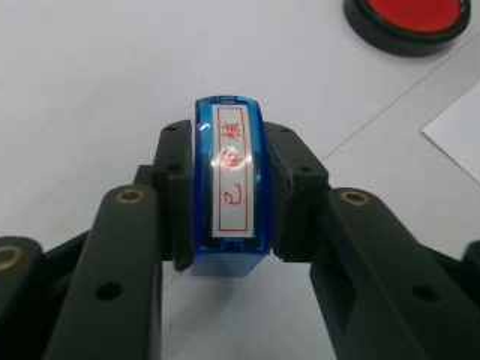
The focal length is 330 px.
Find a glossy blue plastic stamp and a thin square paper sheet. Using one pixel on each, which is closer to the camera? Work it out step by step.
Glossy blue plastic stamp: pixel (231, 192), depth ≈ 9.6 cm
Thin square paper sheet: pixel (474, 131), depth ≈ 17.0 cm
Compare the depths: 9.6 < 17.0
Closer to the camera: glossy blue plastic stamp
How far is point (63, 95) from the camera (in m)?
0.166
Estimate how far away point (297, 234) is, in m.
0.090
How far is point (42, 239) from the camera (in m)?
0.139
